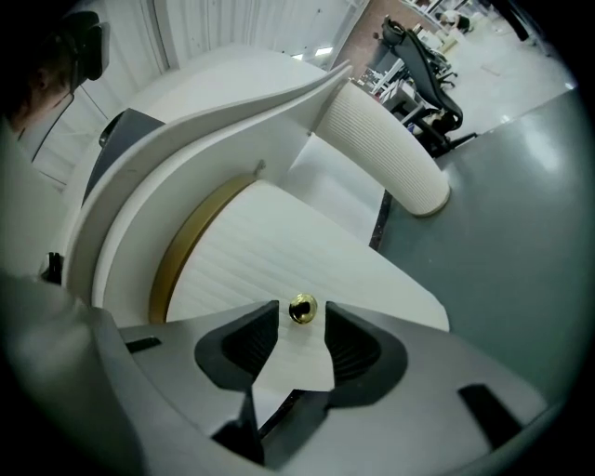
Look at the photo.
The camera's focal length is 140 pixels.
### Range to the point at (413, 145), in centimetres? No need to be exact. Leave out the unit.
42

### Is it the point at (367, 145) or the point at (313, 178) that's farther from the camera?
point at (313, 178)

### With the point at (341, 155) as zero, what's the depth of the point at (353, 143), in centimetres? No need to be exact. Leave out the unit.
-36

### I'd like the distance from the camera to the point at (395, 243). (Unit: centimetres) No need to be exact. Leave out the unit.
73

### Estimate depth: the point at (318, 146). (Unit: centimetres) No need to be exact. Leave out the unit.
80

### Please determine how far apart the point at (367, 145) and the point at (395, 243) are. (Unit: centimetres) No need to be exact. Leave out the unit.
57

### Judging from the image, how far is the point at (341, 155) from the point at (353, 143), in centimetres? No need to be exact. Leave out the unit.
40

